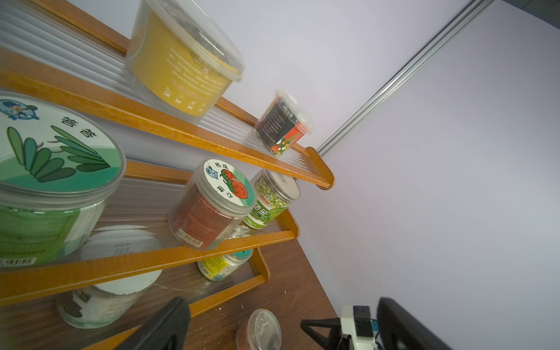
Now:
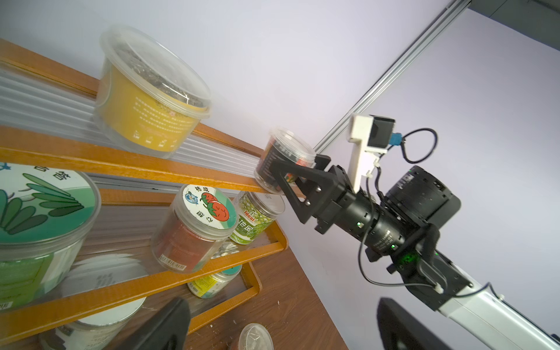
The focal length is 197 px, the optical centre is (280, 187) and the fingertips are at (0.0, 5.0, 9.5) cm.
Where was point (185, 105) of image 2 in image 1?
[220, 61]
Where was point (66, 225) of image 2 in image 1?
[93, 181]
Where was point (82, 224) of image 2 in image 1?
[108, 182]
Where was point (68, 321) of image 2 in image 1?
[89, 284]
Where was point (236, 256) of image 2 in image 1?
[249, 240]
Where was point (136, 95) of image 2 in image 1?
[172, 45]
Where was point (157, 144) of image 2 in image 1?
[187, 105]
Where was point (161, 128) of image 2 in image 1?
[193, 86]
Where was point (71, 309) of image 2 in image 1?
[92, 272]
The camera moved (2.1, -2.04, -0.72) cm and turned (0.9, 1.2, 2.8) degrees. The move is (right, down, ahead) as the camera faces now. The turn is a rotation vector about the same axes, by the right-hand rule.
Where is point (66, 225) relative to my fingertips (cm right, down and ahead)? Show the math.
Match in image 1: (93, 181)
Lens distortion: small, but non-square pixels can throw off triangulation
Depth by eye ≈ 14.0 cm
Right of the camera ≈ -15.3 cm
Down from the camera ≈ 2.4 cm
From the fingertips = (right, down, depth) - fingertips = (-15.3, 2.4, 14.0) - (0.0, 5.0, 9.5) = (-15.3, -2.6, 4.5) cm
Would closing now pinch that exact spot? no
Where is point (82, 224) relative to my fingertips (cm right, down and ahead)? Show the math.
Match in image 1: (108, 182)
Lens distortion: small, but non-square pixels can throw off triangulation
Depth by eye ≈ 14.7 cm
Right of the camera ≈ -14.8 cm
Down from the camera ≈ 2.5 cm
From the fingertips = (right, down, depth) - fingertips = (-14.8, 2.5, 14.7) - (0.0, 5.0, 9.5) = (-14.8, -2.5, 5.2) cm
Would closing now pinch that exact spot? no
